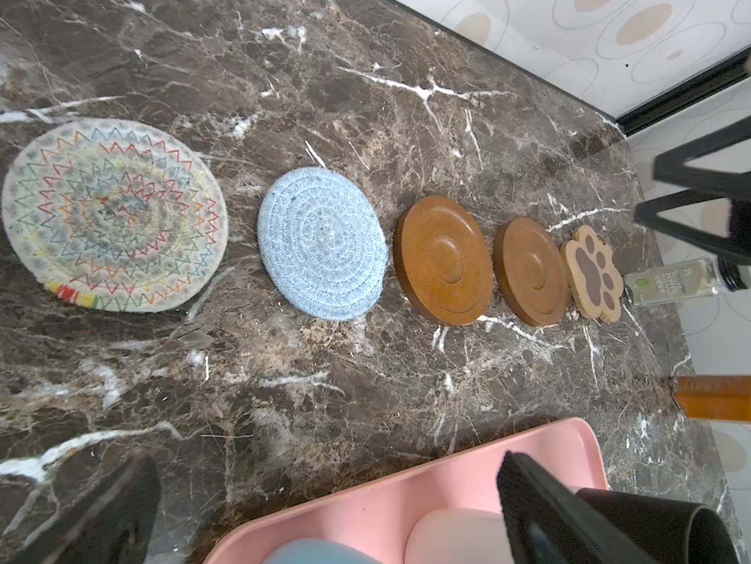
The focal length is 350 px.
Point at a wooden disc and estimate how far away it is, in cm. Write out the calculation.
Pixel: (438, 244)
Edges: (429, 197), (454, 325)
Span in pixels = √((454 − 429)² + (325 − 197)²) = 130 px
True span ≈ 10.6 cm
Distance from the camera = focal length × true span ÷ span in pixels = 350 × 10.6 ÷ 130 = 28.5 cm
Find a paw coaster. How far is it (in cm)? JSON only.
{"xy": [592, 274], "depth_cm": 42.6}
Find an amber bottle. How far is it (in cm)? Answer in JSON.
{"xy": [719, 398], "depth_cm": 43.3}
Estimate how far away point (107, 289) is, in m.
0.178
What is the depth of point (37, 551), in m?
0.062
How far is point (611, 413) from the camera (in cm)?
39.0
